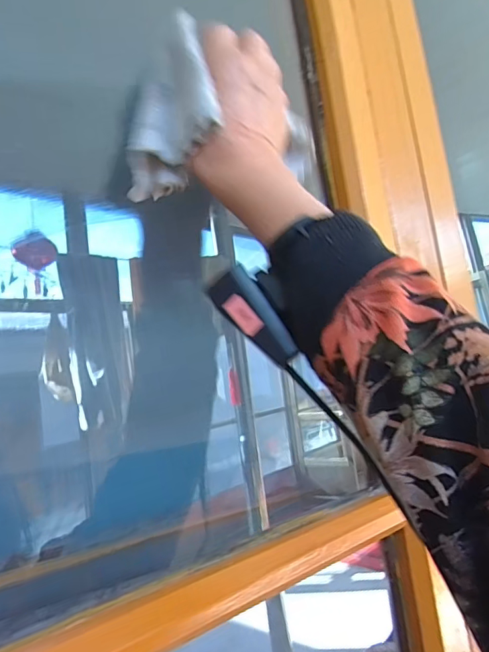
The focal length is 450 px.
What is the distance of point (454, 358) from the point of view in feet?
0.631

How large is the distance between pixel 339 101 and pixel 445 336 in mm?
340

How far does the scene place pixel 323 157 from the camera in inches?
18.18

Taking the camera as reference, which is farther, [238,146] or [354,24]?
[354,24]

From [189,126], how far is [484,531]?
26.9cm

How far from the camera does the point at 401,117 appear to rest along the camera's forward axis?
1.578 ft

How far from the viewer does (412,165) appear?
1.568 ft

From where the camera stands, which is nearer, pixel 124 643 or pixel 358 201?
pixel 124 643

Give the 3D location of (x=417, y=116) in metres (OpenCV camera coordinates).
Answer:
(0.189, -0.229, 0.487)

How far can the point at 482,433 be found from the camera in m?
0.184

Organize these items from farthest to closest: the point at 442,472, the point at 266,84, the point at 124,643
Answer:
the point at 266,84 → the point at 124,643 → the point at 442,472

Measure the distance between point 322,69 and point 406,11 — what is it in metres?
0.149

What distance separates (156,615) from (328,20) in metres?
0.540

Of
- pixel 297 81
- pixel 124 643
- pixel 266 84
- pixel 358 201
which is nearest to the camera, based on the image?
pixel 124 643

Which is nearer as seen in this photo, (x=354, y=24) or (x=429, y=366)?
(x=429, y=366)

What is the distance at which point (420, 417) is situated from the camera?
0.194 metres

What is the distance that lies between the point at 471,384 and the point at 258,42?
0.935 ft

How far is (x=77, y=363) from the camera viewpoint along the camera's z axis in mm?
1804

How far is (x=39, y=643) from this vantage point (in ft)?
0.822

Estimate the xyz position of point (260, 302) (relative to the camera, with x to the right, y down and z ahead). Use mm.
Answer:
(9, -14, 273)

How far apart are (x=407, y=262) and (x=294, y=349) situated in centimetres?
8.0

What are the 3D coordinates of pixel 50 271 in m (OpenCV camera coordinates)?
(-0.790, -0.221, 1.869)

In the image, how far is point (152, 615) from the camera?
0.287m
